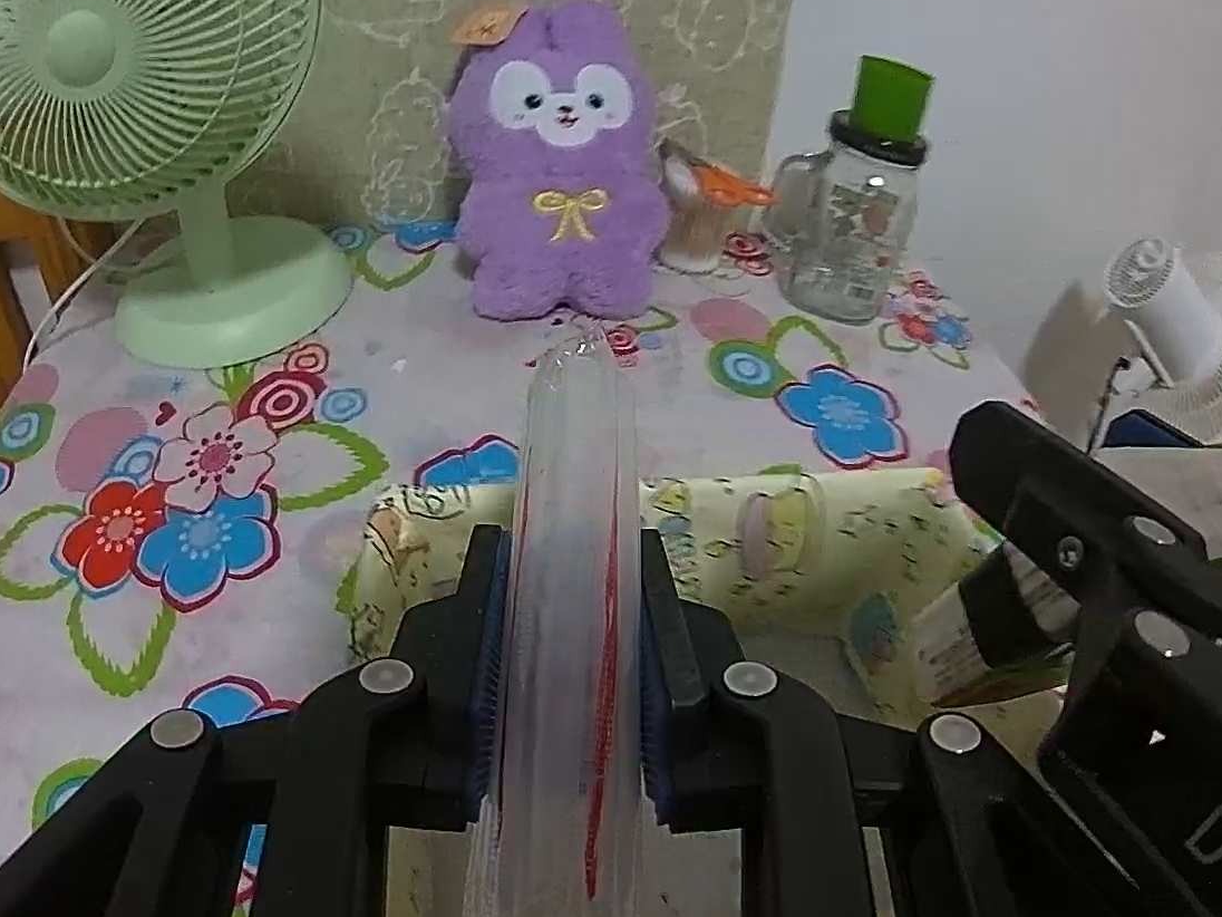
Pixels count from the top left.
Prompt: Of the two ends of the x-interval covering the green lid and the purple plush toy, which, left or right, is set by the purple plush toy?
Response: left

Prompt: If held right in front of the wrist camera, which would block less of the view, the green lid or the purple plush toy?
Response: the green lid

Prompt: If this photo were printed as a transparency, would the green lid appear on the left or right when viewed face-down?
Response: left

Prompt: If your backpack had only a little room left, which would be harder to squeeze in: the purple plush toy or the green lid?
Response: the purple plush toy

